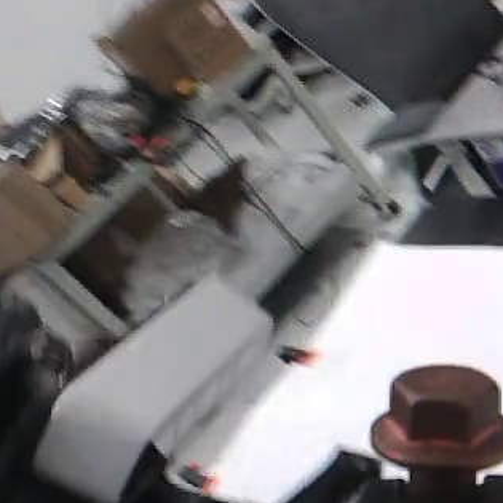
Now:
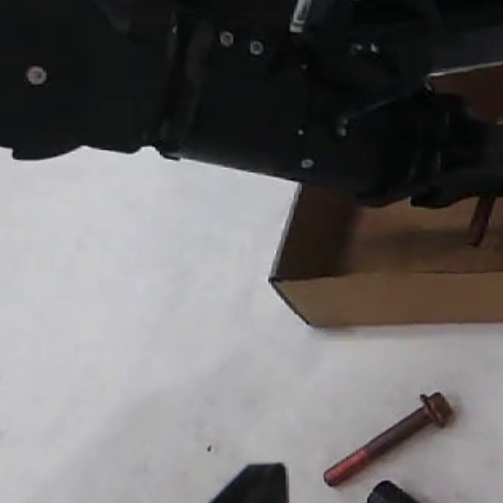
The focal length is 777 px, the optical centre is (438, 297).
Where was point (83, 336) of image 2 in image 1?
hidden
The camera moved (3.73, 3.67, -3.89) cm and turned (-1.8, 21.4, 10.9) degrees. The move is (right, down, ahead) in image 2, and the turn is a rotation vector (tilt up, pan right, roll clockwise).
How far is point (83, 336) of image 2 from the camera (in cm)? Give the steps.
Match in image 1: hidden, so can't triangulate
Depth ≈ 51.8 cm
